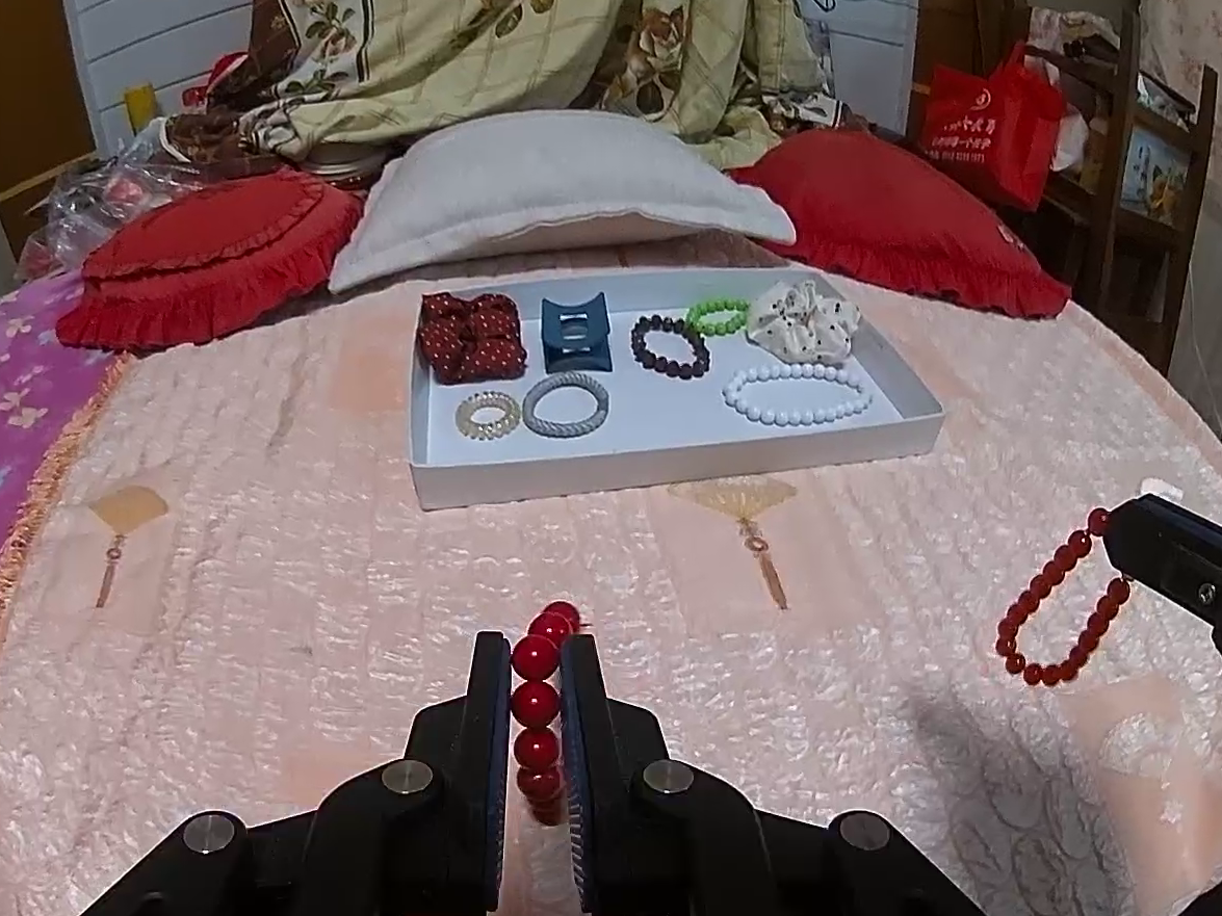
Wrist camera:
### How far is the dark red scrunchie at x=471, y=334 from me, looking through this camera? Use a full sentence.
Looking through the camera, the dark red scrunchie at x=471, y=334 is about 44.7 centimeters away.

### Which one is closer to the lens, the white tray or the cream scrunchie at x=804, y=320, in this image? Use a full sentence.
Of the white tray and the cream scrunchie at x=804, y=320, the lower depth value goes to the white tray.

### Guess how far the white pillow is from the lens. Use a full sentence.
The white pillow has a depth from the camera of 52.1 centimeters.

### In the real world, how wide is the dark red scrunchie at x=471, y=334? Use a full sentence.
To fit around the dark red scrunchie at x=471, y=334, the fingers should spread 7.2 centimeters.

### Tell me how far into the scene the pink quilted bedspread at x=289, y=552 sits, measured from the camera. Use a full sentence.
The camera is separated from the pink quilted bedspread by 34.1 centimeters.

